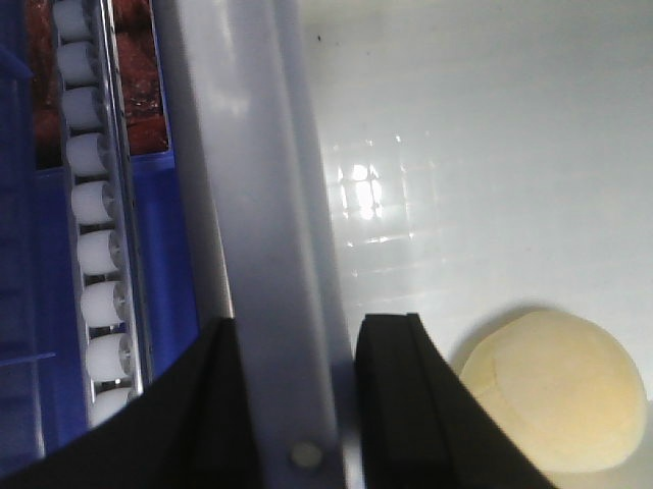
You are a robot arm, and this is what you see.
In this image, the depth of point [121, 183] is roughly 14.8 in.
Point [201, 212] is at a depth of 12.1 in.
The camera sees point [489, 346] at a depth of 10.3 in.
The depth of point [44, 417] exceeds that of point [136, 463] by 10.3 in.
